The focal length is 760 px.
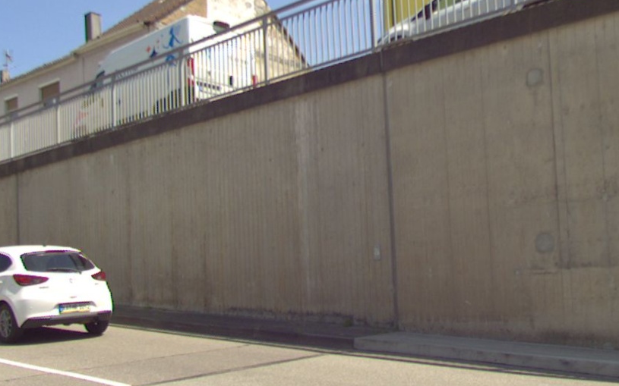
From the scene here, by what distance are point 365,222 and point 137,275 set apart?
619cm

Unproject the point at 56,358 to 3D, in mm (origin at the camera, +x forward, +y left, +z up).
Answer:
(10961, 3648, -2329)

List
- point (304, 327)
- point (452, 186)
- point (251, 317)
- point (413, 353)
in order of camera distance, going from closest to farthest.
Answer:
1. point (413, 353)
2. point (452, 186)
3. point (304, 327)
4. point (251, 317)

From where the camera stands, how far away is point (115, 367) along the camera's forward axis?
10144mm

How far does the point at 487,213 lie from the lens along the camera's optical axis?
10.3m

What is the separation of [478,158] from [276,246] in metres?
4.13

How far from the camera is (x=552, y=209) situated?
974 cm

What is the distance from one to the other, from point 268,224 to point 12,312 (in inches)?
171

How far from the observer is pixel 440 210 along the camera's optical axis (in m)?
10.8

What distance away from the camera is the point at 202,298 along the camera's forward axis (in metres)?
14.3

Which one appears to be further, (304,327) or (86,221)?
(86,221)

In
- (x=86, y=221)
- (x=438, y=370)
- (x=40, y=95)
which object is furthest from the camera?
(x=40, y=95)

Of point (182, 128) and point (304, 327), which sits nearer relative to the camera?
point (304, 327)

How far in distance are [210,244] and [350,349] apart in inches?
182

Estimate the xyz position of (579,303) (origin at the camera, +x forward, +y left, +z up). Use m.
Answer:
(9.38, -3.41, -1.36)

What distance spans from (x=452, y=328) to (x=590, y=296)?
205 cm

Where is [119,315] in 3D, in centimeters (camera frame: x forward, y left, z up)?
(1145, 286, -180)

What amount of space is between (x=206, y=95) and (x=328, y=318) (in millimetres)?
6426

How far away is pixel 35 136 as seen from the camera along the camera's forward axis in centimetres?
3497

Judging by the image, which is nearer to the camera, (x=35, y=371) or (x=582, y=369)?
(x=582, y=369)

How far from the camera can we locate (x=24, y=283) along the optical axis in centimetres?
1165

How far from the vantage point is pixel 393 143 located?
37.7 ft

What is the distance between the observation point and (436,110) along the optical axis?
36.1ft
